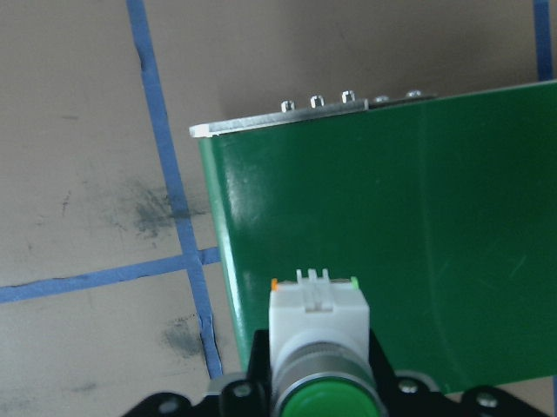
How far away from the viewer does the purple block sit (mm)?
Not in this picture.
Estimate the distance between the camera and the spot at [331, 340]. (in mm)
130
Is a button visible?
Yes.
